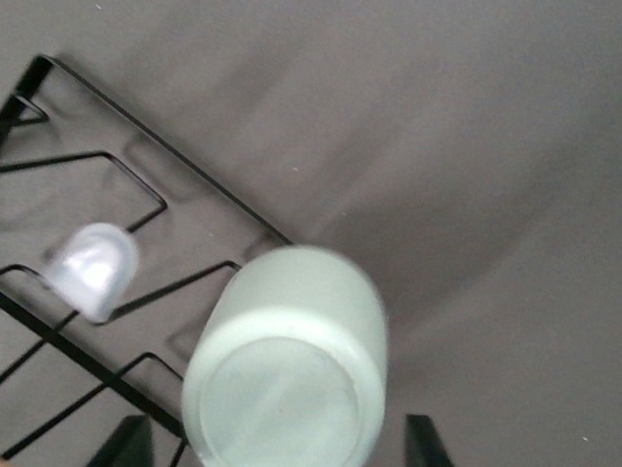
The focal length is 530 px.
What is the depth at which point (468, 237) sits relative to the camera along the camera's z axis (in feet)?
0.97

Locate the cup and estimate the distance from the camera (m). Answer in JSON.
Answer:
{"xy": [286, 392], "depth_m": 0.140}

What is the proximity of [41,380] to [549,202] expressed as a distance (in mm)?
310

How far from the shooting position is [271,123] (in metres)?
0.28

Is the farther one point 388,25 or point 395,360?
point 395,360

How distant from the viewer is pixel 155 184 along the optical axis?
289 mm

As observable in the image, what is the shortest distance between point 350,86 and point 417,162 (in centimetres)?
5.4

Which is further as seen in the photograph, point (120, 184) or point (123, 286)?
point (120, 184)

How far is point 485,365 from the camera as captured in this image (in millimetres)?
308

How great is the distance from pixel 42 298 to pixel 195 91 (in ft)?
0.48

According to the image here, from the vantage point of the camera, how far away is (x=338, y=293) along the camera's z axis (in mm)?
163

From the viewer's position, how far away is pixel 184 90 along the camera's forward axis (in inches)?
11.08

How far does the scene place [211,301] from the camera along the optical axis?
11.73 inches

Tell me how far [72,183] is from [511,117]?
240 mm

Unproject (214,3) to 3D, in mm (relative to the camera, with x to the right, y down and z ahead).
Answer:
(-50, -118, 275)

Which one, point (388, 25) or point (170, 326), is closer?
point (388, 25)

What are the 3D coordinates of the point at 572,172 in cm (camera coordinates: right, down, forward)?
(14.3, -3.3, 29.1)

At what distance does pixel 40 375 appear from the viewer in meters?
0.30
